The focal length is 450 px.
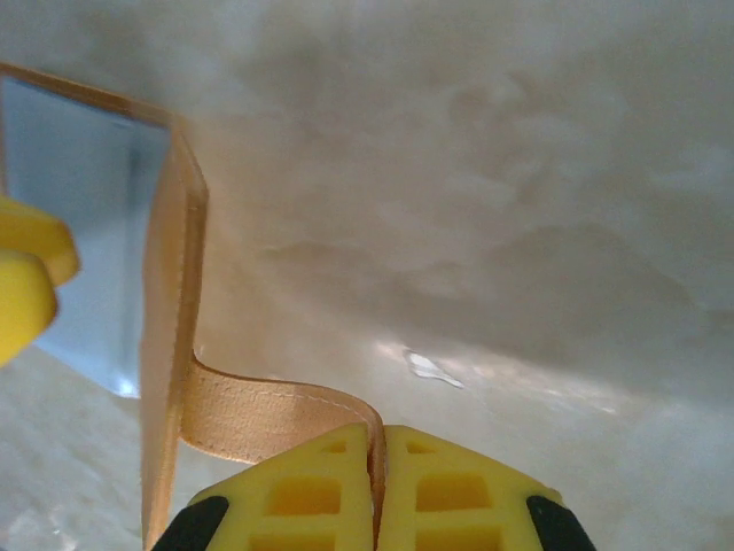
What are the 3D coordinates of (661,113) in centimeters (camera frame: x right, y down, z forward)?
(5.6, -3.2, 8.5)

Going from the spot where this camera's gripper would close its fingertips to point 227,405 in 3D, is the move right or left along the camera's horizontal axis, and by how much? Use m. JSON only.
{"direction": "left", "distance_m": 0.038}

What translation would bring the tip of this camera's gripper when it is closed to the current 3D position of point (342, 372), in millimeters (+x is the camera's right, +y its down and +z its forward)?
(-8, -8, 42)

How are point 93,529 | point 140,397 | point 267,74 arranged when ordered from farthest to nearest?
point 93,529 > point 140,397 > point 267,74

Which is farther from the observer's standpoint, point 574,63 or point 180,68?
point 180,68

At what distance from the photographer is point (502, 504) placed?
62mm

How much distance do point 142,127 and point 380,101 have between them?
77 mm

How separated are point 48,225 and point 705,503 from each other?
6.66 inches

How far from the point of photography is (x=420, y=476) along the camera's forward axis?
70 mm

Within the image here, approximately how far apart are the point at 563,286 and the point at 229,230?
95mm

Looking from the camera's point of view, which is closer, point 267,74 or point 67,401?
point 267,74

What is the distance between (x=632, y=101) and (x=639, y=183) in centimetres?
1.6

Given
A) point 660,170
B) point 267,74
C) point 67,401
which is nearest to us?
point 660,170

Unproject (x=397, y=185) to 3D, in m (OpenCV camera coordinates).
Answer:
(0.007, -0.023, 0.111)

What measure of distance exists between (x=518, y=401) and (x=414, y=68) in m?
0.084

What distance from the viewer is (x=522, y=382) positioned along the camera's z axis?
0.368ft

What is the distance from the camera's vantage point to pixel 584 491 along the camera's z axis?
114 mm

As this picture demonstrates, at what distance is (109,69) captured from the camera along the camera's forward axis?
139 millimetres

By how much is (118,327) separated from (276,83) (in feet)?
0.334

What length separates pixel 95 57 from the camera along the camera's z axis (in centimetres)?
14.0

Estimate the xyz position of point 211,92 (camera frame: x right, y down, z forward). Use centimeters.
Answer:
(-4.4, -5.3, 12.6)

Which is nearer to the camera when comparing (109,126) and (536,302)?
(536,302)

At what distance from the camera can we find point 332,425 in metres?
0.112

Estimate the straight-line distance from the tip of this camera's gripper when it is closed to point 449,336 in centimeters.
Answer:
3.8

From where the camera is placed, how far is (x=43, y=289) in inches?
3.56

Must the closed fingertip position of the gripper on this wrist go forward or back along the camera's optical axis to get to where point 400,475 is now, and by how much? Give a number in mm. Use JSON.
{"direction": "back", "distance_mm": 23}

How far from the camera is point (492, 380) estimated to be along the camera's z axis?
0.115 meters
